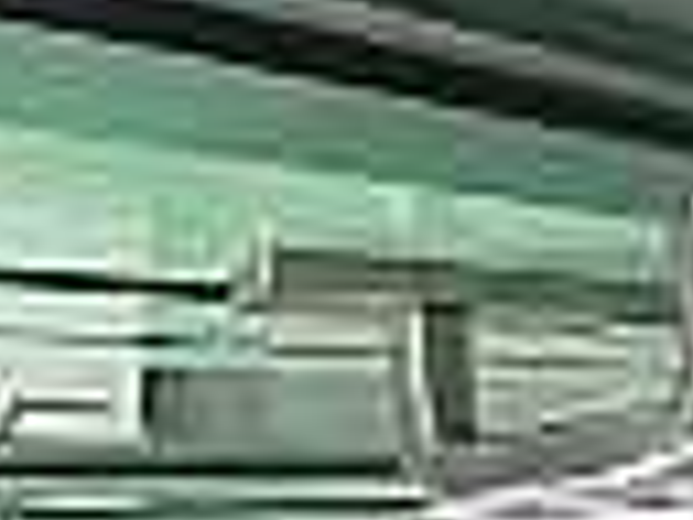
The camera's distance to the spot at (535,232) comes out to 233 millimeters.
Seen from the camera, the spot at (157,157) lies at a depth of 183 millimeters.
Measured from the camera, the farther of the spot at (395,81) and the spot at (92,113) is the spot at (395,81).
